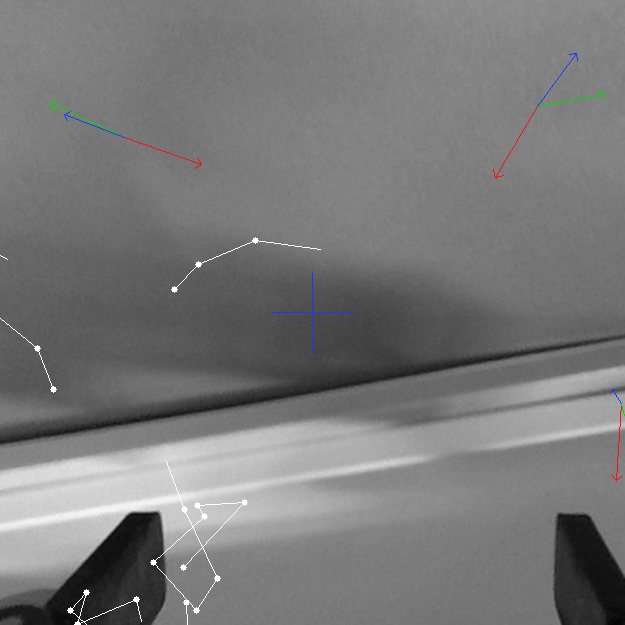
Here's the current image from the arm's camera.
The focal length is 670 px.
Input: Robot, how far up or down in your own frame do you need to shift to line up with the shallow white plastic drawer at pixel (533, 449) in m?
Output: 0.020 up
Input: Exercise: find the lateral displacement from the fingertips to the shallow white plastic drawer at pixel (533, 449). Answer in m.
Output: 0.046 right
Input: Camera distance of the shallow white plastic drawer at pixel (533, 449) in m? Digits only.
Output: 0.181
